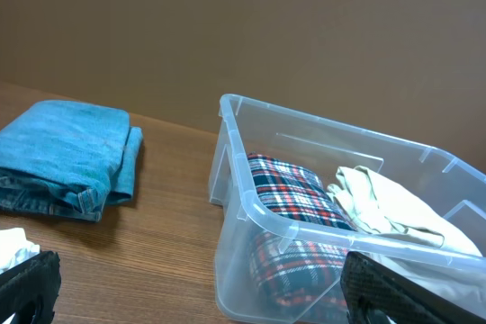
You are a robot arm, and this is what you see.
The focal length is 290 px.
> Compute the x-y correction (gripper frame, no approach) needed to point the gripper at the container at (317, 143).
Right: 17.7cm, down: 10.1cm.
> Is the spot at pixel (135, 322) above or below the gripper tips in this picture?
Below.
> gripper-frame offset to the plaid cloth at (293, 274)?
Right: 7.2cm, down: 11.0cm, forward: 9.8cm.
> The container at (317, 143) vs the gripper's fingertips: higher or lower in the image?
Higher.
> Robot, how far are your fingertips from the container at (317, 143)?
40.7cm.
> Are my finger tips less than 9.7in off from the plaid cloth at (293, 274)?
Yes.
